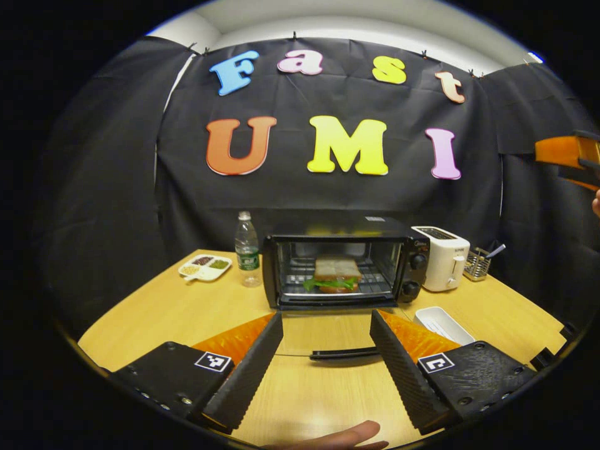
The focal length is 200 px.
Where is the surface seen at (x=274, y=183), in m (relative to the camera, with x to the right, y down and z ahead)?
(-0.101, -0.182, 0.759)

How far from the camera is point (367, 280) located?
1.394 ft

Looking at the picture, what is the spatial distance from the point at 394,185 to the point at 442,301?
1.787 ft

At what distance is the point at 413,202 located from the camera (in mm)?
725

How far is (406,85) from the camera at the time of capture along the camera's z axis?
64.8 cm

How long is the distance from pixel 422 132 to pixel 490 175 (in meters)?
0.443

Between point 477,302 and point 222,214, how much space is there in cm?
93.1

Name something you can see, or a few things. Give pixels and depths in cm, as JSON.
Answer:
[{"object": "black handle", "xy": [342, 354], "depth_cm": 23.8}, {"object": "wooden table", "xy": [183, 312], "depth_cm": 35.0}]

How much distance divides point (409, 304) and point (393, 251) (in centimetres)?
15.7

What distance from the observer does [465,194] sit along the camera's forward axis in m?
0.688

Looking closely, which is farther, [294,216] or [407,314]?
[294,216]

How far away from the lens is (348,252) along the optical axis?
0.546 metres

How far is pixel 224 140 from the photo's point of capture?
2.400ft

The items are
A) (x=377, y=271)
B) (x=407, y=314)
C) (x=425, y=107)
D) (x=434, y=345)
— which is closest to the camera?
(x=434, y=345)

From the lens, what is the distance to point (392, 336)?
0.301ft

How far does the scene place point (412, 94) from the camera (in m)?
0.654

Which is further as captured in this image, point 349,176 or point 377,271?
point 349,176

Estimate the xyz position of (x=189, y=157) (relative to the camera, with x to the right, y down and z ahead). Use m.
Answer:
(-0.493, -0.328, 0.731)
